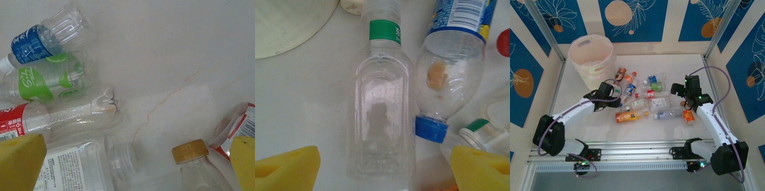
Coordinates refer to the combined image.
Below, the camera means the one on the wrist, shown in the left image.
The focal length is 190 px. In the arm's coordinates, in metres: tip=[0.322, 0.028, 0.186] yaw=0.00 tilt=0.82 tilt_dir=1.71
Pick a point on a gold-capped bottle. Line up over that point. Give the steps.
Gold-capped bottle: at (193, 163)
Going straight down, the gripper lands at: (155, 143)
Gap right in the image ≈ 0.044 m
Gap up in the image ≈ -0.020 m
Image right, in the arm's axes = (cos(yaw), sin(yaw)) = (cos(0.00), sin(0.00)) = (1.000, 0.000)
Image up, in the arm's axes = (-sin(yaw), cos(yaw)) = (0.000, 1.000)
Move = gap right × image right + gap up × image up = 0.044 × (1.000, 0.000) + (-0.020) × (0.000, 1.000) = (0.044, -0.020) m
Target = tip + move = (0.322, 0.028) + (0.044, -0.020) = (0.366, 0.008) m
Length of the move = √(0.044² + (-0.020)²) = 0.048 m
Lined up to begin with (within 0.02 m)? 0.048 ≥ 0.02, so no
